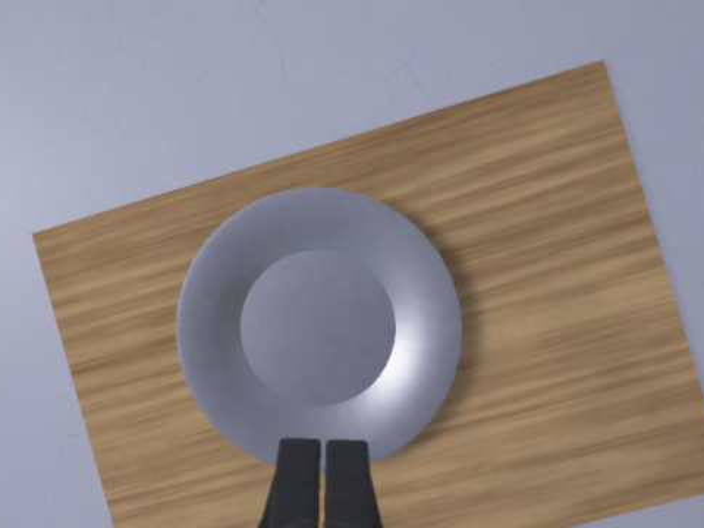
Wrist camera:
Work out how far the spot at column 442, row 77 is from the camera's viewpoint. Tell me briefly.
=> Maybe 12.8 inches.
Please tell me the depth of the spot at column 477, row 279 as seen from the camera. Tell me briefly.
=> Roughly 12.7 inches.
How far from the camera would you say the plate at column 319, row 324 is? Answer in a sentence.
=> I'd estimate 12.5 inches.
